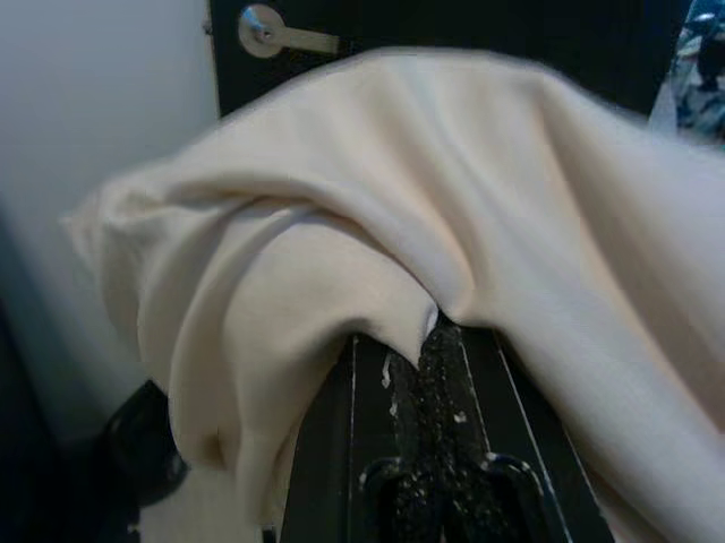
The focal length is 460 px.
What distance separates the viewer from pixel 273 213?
0.349ft

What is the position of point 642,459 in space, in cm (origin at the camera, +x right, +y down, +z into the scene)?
(4.0, 2.7, 6.5)

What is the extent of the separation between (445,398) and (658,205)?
2.32 inches

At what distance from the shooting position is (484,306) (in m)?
0.08

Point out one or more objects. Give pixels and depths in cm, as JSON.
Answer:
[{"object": "pillow", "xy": [452, 204], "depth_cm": 9.7}]

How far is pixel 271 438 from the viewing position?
0.10 meters

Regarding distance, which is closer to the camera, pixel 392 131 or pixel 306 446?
pixel 306 446

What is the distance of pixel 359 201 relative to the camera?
0.09 m

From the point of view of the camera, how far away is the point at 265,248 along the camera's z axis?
4.05 inches

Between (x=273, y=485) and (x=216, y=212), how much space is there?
0.07 meters

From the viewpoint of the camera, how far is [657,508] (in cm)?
6.4

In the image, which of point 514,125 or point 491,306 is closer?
point 491,306

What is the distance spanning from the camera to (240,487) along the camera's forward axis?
0.11 m

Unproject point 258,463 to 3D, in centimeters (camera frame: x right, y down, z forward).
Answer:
(-2.4, 4.3, 10.2)

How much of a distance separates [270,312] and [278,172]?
1.44 inches

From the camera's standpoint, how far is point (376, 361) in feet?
0.24

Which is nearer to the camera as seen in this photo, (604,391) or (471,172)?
(604,391)

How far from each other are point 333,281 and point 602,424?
0.05 m
